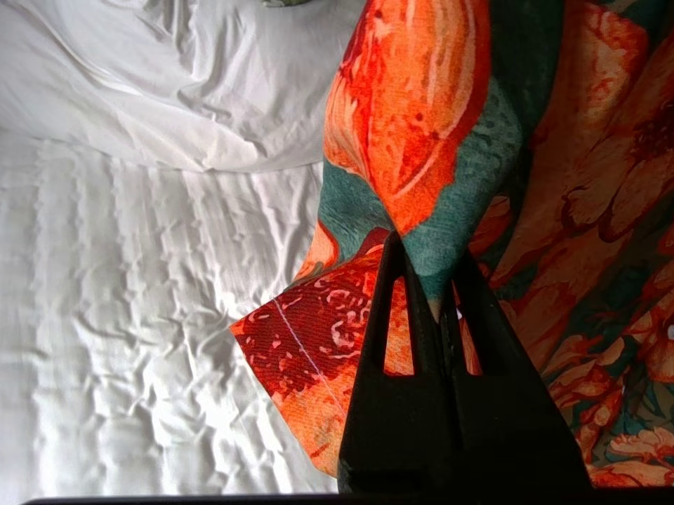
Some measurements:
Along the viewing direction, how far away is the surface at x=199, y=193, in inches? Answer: about 35.5 in
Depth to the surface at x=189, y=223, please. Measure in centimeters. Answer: about 84.7 cm
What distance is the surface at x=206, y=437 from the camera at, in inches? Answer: about 23.1 in
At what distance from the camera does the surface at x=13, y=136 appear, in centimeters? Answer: about 99.2 cm
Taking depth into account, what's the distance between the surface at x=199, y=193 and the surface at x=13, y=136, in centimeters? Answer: about 42.4 cm
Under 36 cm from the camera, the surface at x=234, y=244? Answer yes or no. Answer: no
